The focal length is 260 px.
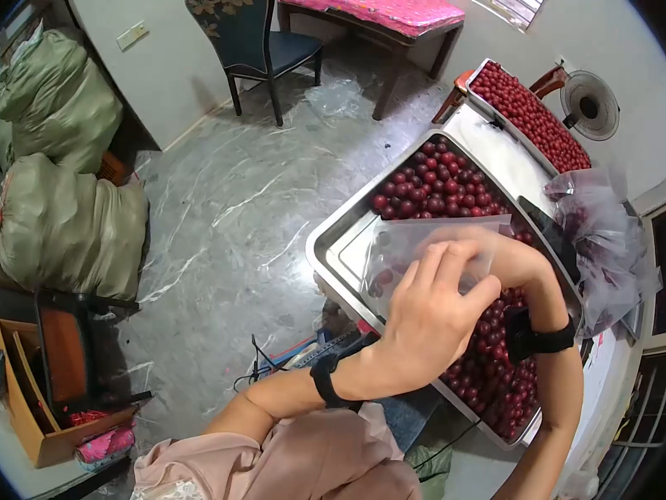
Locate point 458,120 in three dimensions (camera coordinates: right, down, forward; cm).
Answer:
(30.9, -31.2, 51.2)

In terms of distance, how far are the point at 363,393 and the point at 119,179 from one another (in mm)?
1882

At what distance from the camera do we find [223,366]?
3.607ft

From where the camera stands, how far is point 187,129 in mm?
1426

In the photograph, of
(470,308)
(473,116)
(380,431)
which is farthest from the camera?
(473,116)

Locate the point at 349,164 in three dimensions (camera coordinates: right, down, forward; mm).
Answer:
(102, -509, 1475)

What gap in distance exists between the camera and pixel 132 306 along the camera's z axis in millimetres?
1078

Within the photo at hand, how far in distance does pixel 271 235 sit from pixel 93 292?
101.8 cm

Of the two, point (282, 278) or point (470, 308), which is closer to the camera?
point (470, 308)

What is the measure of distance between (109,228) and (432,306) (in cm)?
133.7

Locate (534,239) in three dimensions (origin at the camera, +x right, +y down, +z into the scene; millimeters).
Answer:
(438, -21, 431)

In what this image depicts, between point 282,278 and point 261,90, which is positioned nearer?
point 282,278

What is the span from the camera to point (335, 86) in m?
1.546

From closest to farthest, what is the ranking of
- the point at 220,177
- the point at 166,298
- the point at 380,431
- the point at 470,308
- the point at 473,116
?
the point at 470,308 → the point at 380,431 → the point at 473,116 → the point at 166,298 → the point at 220,177

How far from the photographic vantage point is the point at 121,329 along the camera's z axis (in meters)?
1.026

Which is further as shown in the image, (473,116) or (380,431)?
(473,116)

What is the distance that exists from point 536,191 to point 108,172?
2.085 metres

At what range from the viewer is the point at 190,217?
1.279 meters

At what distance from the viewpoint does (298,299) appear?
4.018 feet

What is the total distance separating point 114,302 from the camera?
977 millimetres

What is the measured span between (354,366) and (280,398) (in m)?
0.115

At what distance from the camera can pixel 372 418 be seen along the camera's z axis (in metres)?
0.423

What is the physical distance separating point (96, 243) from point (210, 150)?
906 millimetres
